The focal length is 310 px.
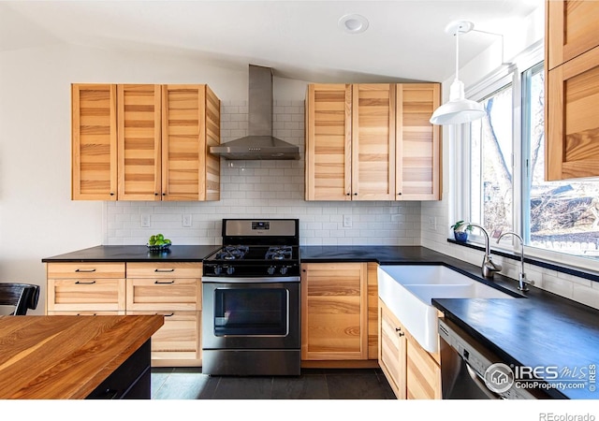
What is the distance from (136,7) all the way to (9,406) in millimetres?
2473

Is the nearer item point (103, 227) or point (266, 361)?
point (266, 361)

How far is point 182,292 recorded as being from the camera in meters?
2.40

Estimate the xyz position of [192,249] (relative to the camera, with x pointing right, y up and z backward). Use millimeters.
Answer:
(-985, -357, -2850)

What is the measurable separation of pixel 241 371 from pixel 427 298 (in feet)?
4.78

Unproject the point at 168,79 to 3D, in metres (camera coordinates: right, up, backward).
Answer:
(-1.28, 1.27, -3.01)

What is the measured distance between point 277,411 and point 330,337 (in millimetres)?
2032

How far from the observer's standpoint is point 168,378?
7.77 feet

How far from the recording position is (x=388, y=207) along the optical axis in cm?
306

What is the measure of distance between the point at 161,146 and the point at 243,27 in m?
1.16

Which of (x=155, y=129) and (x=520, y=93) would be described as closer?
(x=520, y=93)

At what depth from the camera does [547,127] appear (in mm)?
1141

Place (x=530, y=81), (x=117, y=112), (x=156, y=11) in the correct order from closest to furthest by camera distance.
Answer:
(x=530, y=81), (x=156, y=11), (x=117, y=112)

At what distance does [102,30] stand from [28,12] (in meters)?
0.52

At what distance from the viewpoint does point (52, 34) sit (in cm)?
281

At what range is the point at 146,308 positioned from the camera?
7.84 ft

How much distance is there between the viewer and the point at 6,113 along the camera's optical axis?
9.84ft

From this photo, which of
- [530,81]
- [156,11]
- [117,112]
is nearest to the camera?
[530,81]

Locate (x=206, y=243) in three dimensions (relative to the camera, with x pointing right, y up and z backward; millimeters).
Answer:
(-920, -328, -3061)

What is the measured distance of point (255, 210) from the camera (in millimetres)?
3061

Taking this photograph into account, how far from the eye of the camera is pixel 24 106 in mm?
2998

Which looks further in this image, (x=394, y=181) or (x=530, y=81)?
(x=394, y=181)

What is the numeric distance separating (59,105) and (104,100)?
0.81m
